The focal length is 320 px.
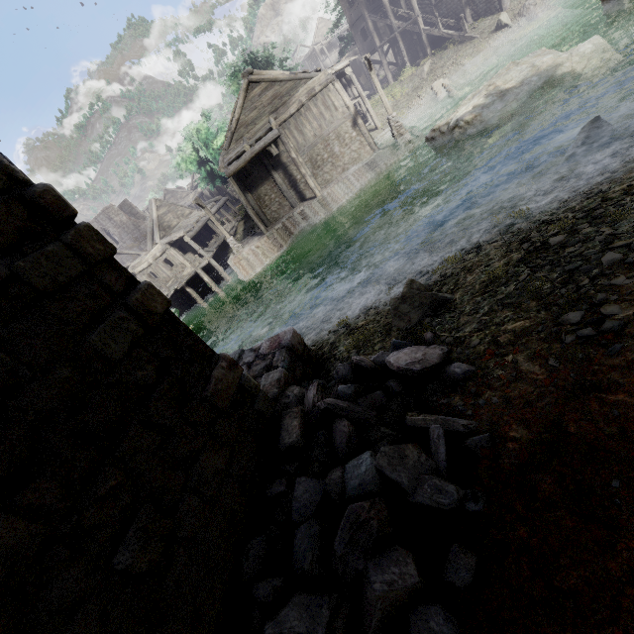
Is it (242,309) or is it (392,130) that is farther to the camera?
(392,130)

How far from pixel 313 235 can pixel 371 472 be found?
19144 mm

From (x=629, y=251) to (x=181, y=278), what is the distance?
2747cm

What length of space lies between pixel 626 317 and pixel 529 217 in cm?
457

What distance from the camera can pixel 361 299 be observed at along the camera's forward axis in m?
9.50

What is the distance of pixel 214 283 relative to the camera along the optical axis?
87.0 ft

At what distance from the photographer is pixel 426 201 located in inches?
530

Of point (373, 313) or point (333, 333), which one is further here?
point (333, 333)

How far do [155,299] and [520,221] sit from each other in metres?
7.61

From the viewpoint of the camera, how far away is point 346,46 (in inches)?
1480

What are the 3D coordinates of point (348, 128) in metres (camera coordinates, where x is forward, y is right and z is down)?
(22.56, 2.22, -13.43)

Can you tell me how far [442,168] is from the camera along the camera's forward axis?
602 inches

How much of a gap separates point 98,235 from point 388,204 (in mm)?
14776

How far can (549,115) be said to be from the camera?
12320 millimetres

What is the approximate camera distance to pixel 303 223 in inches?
923

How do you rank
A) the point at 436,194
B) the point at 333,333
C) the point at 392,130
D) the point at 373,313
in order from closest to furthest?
the point at 373,313
the point at 333,333
the point at 436,194
the point at 392,130

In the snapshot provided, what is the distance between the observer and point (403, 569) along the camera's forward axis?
2395 millimetres

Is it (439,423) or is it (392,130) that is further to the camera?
(392,130)

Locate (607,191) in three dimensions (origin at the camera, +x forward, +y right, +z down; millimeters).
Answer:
(5867, 5381, -2319)

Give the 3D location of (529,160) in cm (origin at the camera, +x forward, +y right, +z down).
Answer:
(1001, 671, -493)

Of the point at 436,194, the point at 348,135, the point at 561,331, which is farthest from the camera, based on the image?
the point at 348,135

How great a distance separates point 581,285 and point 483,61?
26.6 metres

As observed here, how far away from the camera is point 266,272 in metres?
21.6
